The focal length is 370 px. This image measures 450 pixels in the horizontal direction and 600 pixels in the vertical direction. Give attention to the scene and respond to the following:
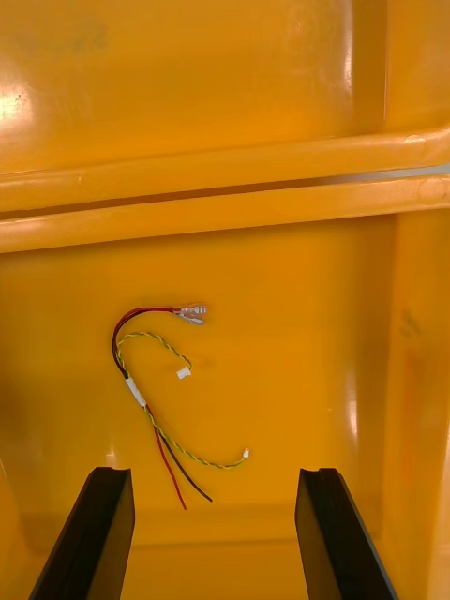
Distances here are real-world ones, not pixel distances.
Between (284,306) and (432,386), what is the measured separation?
9.7 cm

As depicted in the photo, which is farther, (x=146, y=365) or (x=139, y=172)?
(x=146, y=365)

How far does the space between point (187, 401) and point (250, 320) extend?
7.8 cm

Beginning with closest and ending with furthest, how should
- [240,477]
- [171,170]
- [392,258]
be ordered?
[171,170] → [392,258] → [240,477]

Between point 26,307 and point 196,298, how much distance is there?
115 millimetres

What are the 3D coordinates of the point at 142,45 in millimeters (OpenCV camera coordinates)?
(-40, -139, 199)

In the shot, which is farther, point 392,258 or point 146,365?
point 146,365

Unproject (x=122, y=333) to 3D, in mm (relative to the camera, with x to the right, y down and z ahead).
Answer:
(-65, 23, 254)

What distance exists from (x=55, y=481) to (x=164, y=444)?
0.322 feet

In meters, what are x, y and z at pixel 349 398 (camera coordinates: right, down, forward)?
(0.095, 0.071, 0.265)

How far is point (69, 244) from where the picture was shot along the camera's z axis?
0.166 metres

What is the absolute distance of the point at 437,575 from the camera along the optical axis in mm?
231

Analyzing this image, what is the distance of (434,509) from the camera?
217 mm

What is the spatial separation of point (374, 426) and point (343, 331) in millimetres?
80

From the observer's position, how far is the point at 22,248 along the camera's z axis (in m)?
0.169

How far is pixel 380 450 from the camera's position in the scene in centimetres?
27.5

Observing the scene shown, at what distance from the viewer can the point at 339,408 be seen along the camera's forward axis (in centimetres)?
26.9

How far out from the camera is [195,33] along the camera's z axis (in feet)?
0.647

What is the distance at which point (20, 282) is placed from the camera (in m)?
0.244

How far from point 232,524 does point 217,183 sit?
11.03 inches

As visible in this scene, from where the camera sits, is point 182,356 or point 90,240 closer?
point 90,240

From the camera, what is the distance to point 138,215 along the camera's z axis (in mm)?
161

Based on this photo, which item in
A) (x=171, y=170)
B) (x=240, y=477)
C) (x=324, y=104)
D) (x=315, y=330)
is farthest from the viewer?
(x=240, y=477)
